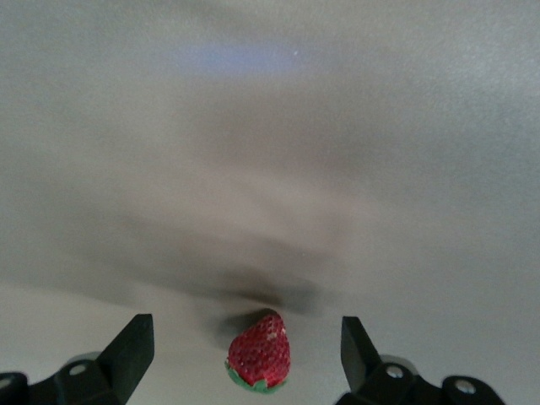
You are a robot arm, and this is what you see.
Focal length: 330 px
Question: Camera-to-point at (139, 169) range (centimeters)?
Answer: Approximately 14.1 cm

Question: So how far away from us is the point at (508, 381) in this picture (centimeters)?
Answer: Approximately 18.6 cm

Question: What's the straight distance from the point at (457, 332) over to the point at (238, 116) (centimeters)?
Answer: Approximately 15.9 cm

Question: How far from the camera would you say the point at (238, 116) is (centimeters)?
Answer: Approximately 13.0 cm

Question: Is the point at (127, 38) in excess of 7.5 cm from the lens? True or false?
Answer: True

